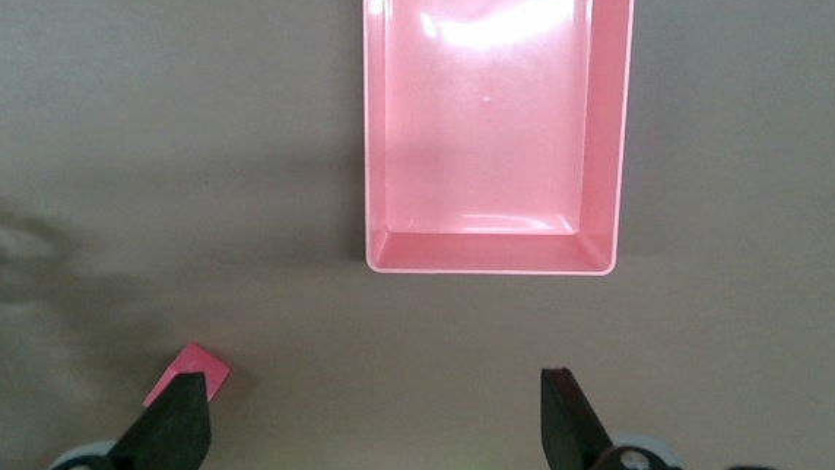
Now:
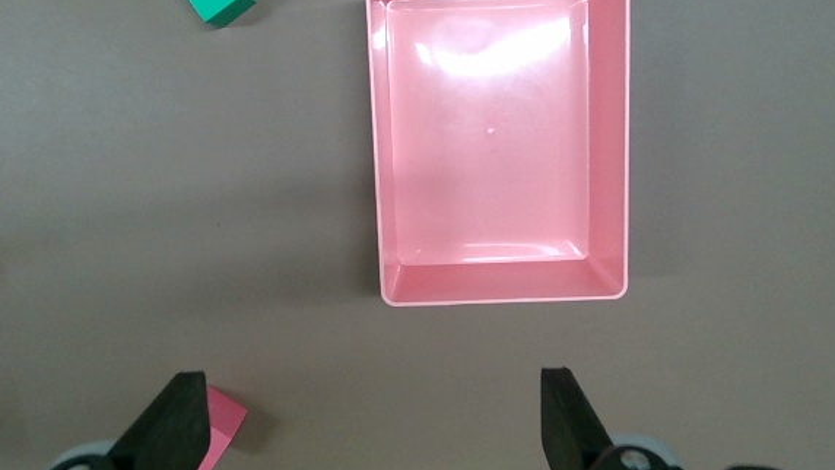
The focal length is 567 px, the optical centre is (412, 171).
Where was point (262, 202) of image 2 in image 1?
[250, 162]
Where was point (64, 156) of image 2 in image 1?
[51, 106]
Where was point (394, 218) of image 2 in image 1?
[384, 184]
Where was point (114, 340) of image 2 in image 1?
[99, 294]
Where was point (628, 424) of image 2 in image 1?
[610, 400]
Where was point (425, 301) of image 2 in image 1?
[410, 269]
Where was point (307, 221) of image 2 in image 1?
[296, 183]
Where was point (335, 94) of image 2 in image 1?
[328, 54]
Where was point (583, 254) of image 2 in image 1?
[573, 229]
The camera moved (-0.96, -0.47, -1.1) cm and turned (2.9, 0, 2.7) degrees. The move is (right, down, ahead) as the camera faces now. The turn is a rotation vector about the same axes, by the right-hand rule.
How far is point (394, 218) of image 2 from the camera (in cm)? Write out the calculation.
In image 1: (384, 184)
Lens distortion: small
With the camera's turn undone = (384, 184) rotated by (-2.9, 0, -2.7) degrees = (385, 214)
Disparity in x = 385 - 394 = -9 px, too small to triangulate
Depth by eye ≈ 64.2 cm
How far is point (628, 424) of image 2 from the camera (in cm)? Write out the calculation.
In image 1: (610, 400)
Lens distortion: small
With the camera's turn undone = (610, 400) rotated by (-2.9, 0, -2.7) degrees = (626, 424)
Disparity in x = 626 - 628 = -2 px, too small to triangulate
Depth by eye ≈ 67.6 cm
